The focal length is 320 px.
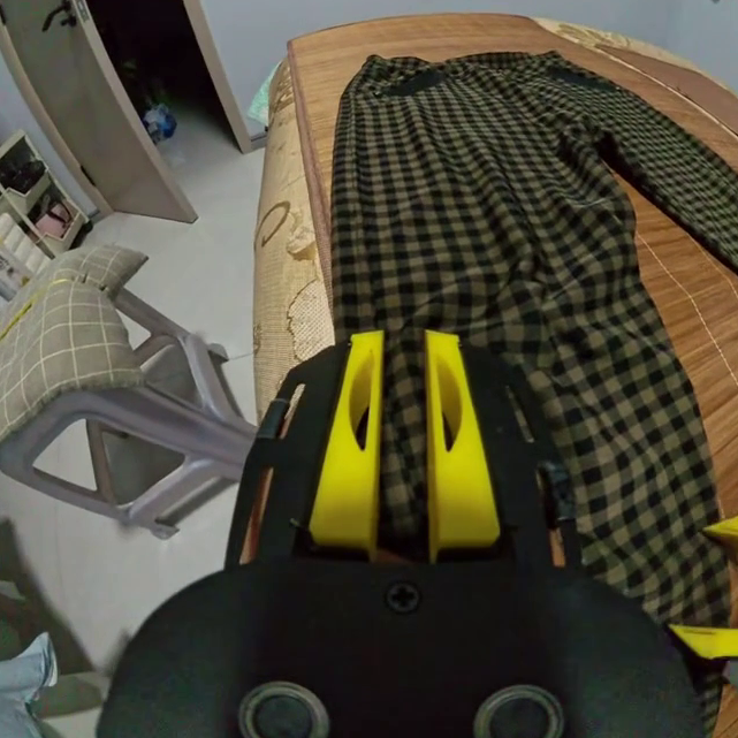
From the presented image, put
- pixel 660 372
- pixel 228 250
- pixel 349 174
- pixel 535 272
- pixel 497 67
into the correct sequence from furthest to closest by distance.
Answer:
pixel 228 250
pixel 497 67
pixel 349 174
pixel 535 272
pixel 660 372

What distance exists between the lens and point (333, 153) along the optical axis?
0.32 metres

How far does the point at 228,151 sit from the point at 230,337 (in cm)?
158.4

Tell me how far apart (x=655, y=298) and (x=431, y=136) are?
0.951 feet

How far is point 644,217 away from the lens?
0.791 ft

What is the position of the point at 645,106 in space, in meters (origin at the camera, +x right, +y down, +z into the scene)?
(0.464, -0.446, 0.301)

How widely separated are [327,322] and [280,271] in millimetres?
89

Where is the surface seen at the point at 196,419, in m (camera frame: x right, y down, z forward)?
(-0.377, 0.113, 0.657)

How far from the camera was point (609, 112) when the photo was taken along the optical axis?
29.9 centimetres

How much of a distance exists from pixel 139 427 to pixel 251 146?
1.94 meters

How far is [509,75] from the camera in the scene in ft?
1.26

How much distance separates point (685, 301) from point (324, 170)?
39.6 cm

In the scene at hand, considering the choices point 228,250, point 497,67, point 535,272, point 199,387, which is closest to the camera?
point 535,272

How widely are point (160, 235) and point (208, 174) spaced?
1.824 ft

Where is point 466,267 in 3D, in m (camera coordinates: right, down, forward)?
(0.073, -0.076, 0.228)

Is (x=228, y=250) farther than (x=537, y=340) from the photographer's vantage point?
Yes

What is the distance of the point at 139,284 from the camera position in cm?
131.7

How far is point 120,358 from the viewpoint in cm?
41.5

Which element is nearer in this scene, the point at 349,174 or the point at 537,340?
the point at 537,340

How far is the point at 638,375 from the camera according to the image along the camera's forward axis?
172mm

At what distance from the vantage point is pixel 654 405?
164mm

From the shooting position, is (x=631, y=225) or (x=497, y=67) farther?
(x=497, y=67)

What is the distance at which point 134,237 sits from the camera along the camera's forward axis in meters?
1.50
